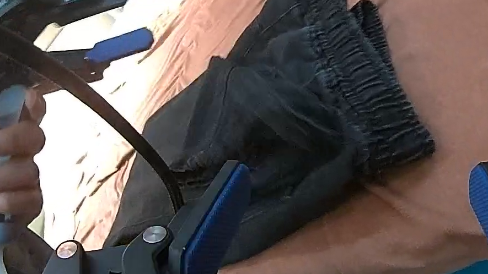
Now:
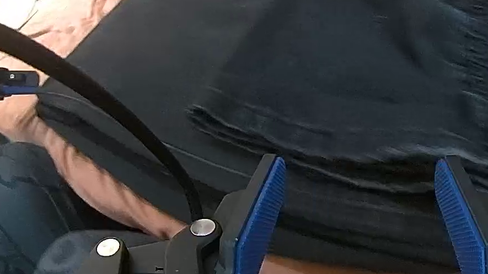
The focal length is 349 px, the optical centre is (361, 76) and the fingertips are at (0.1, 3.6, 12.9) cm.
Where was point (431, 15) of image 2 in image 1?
[288, 44]
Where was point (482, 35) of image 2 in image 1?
[322, 29]
